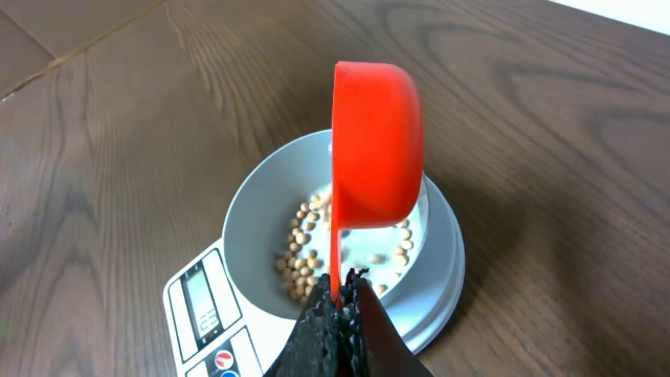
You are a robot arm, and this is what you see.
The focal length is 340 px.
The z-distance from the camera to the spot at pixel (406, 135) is 11 cm.
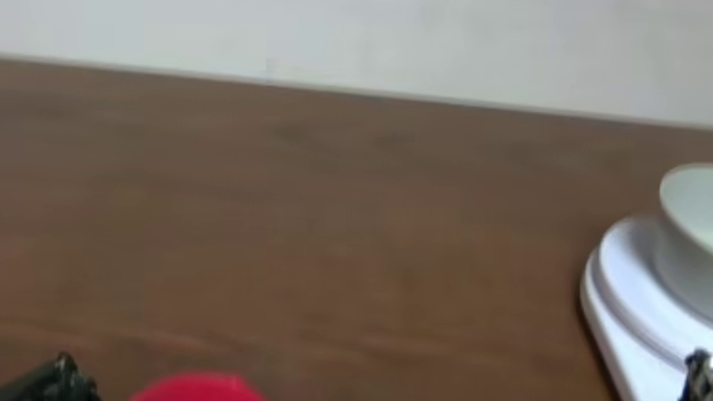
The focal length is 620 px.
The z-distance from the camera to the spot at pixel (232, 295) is 36 cm.
